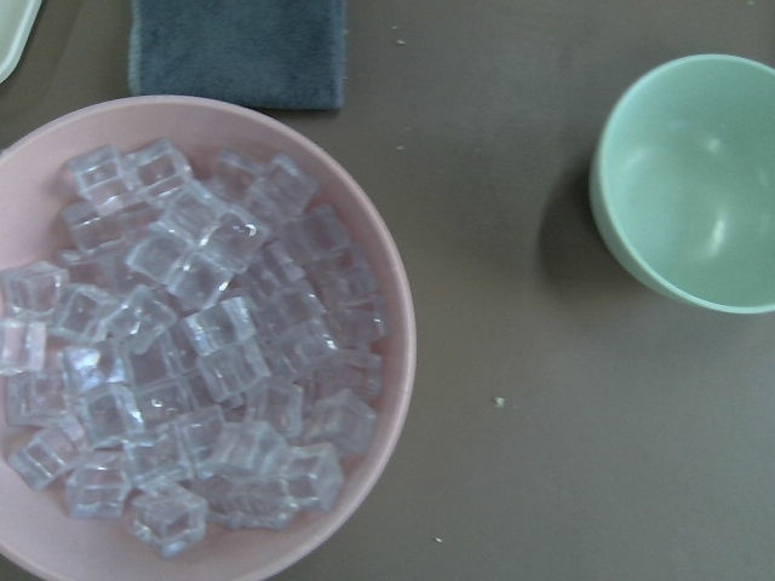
depth from camera for the ice at pixel (98,487)
Use centimetres.
24.9
Does the ice at pixel (98,487) surpass 4 centimetres in width? (yes/no)
no
